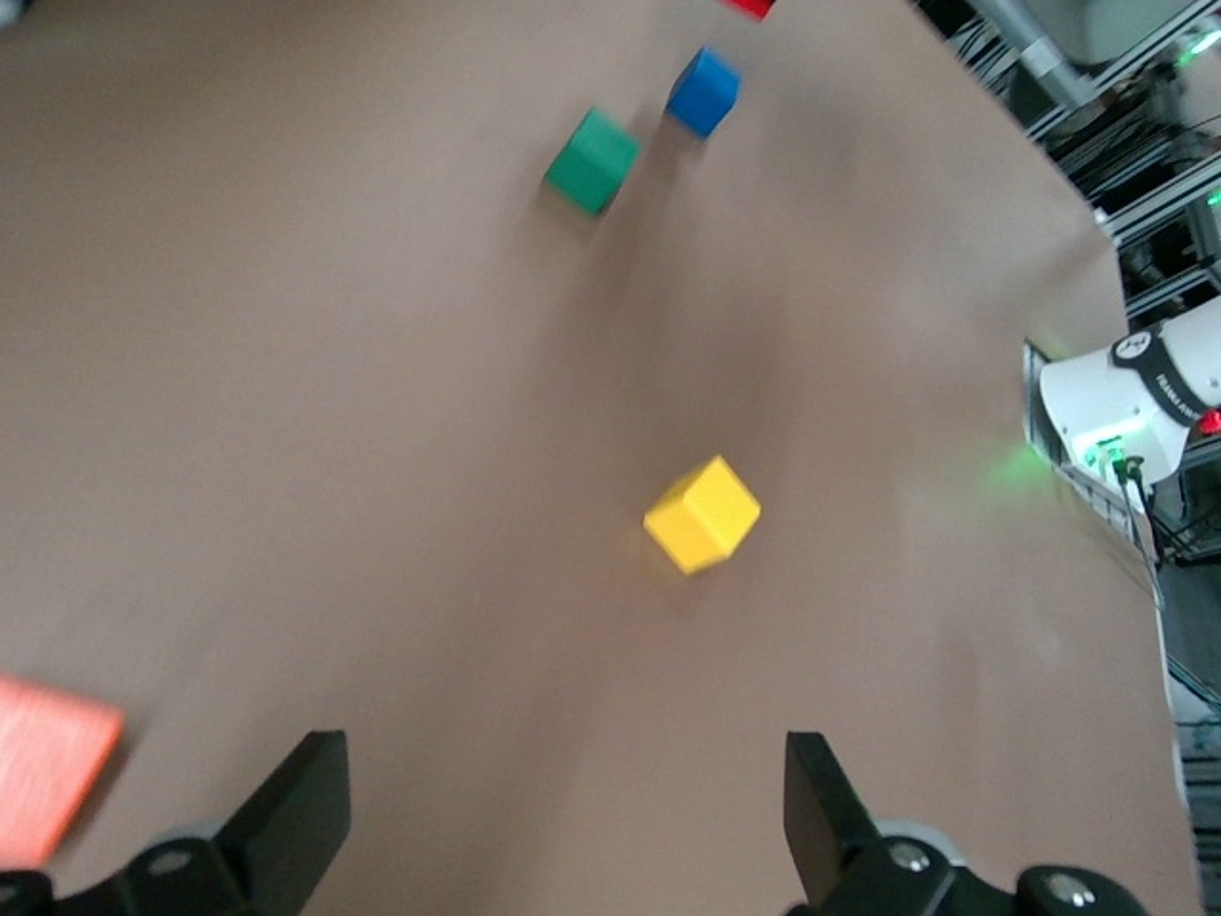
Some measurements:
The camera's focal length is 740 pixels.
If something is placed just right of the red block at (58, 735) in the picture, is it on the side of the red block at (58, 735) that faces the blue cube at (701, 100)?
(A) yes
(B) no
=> (A) yes
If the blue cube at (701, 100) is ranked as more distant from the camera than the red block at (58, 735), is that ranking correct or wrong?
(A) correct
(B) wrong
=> (A) correct
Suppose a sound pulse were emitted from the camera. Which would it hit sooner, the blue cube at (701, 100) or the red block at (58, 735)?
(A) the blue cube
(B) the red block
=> (B) the red block
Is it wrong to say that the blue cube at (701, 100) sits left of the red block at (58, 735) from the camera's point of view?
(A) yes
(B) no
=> (A) yes
